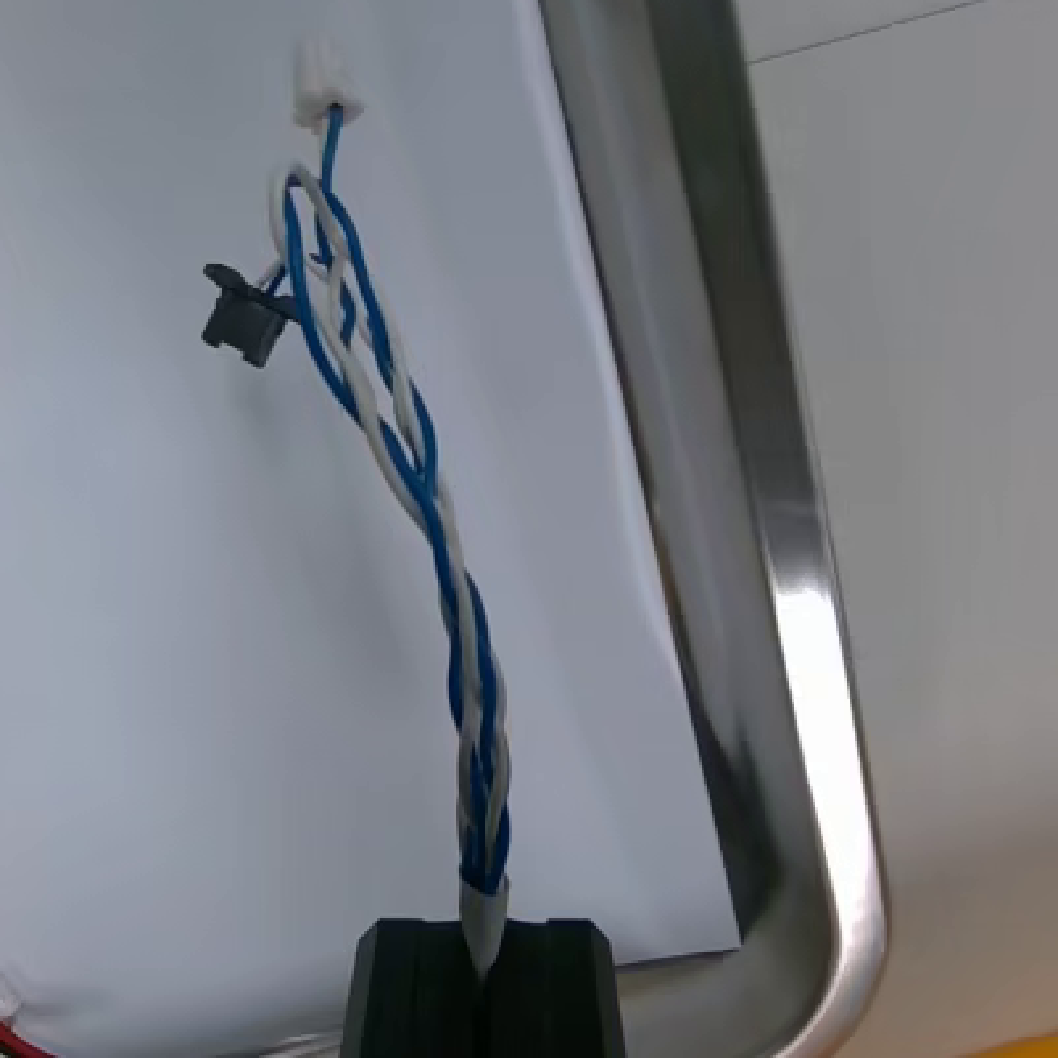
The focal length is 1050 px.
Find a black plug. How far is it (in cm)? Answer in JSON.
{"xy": [241, 315], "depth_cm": 16.7}
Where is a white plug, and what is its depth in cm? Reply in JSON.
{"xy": [320, 72], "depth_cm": 16.5}
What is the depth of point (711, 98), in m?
0.145
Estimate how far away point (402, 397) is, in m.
0.178
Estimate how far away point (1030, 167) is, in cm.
18.5
